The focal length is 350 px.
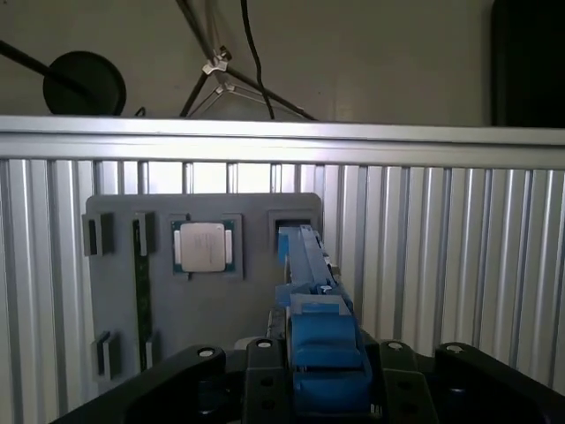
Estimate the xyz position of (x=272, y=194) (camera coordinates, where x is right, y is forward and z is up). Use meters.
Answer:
(-0.008, 0.313, 0.020)

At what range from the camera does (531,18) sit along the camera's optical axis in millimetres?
1057

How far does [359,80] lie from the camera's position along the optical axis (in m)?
1.121

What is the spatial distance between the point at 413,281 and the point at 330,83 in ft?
3.034

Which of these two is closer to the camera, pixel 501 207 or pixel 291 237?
pixel 291 237

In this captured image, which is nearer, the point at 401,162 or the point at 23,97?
the point at 401,162

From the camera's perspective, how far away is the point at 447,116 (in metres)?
1.142

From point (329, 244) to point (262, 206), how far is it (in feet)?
0.235

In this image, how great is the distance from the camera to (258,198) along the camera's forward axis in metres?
0.311

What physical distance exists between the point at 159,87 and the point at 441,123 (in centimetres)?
92.2

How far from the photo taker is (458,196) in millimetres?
328

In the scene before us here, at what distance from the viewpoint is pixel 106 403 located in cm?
8.2

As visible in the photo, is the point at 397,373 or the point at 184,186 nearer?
the point at 397,373

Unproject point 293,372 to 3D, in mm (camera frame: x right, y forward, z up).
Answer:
(4, 106, -47)

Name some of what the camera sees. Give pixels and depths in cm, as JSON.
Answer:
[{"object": "small square chip", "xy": [205, 245], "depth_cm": 29.9}, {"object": "tray", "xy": [230, 300], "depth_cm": 31.6}]

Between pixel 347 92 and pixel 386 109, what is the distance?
139 millimetres

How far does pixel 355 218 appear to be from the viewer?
0.324m

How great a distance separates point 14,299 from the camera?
31.5cm
